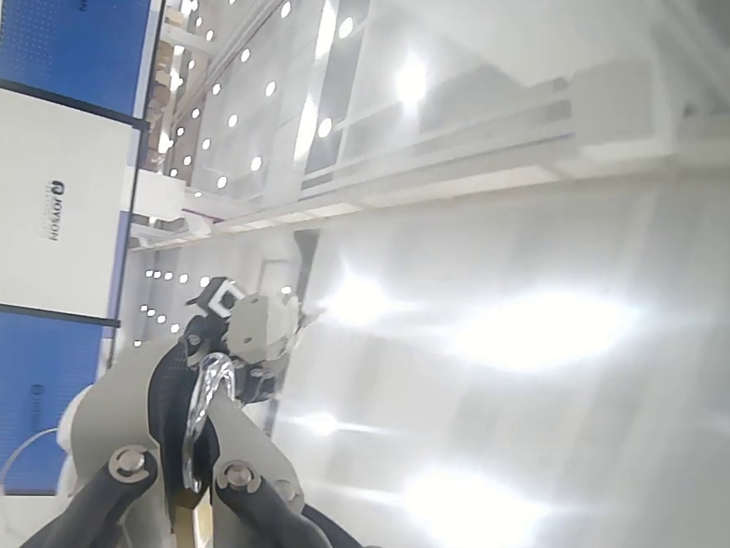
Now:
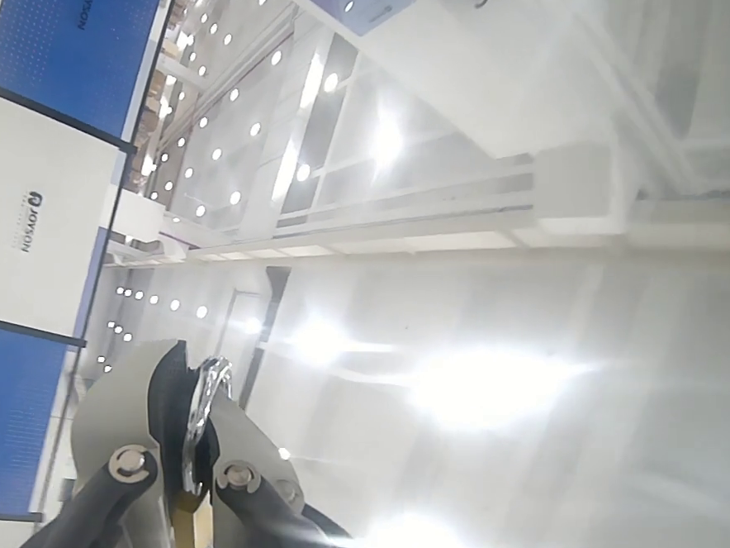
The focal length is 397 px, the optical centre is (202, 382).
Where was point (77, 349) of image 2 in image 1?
[112, 332]
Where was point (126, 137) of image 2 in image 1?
[138, 114]
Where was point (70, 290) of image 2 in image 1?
[100, 273]
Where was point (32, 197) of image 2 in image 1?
[55, 186]
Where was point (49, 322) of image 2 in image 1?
[83, 307]
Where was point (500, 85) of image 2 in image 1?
[523, 9]
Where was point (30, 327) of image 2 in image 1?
[66, 313]
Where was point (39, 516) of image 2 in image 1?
hidden
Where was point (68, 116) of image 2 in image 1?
[80, 101]
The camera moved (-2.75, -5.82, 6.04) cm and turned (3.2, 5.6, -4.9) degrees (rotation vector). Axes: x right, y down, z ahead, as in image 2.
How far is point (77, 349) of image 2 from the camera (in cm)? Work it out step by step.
In image 1: (112, 332)
Lens distortion: small
Without the rotation = (112, 332) rotated by (-3.2, -5.6, 4.9) degrees = (75, 344)
Disparity in y = 344 - 349 = -5 px, too small to triangulate
Depth by eye ≈ 308.7 cm
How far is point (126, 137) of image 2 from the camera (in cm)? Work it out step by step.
In image 1: (138, 114)
Lens distortion: small
Without the rotation = (138, 114) rotated by (-3.2, -5.6, 4.9) degrees = (123, 135)
Disparity in x = 123 - 126 = -3 px, too small to triangulate
Depth by eye ≈ 272.9 cm
